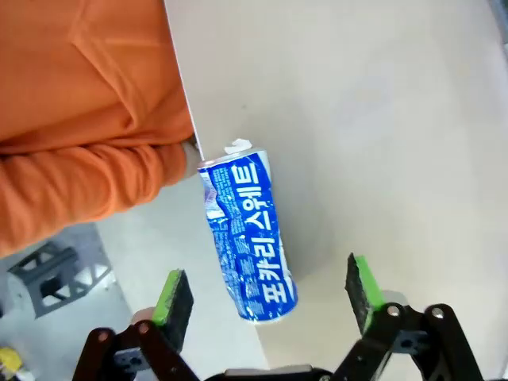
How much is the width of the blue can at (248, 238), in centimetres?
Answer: 4.9 cm or so.
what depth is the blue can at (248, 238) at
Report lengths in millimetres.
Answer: I'd say 202 mm.
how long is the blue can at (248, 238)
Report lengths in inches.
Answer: I'd say 5.5 in.
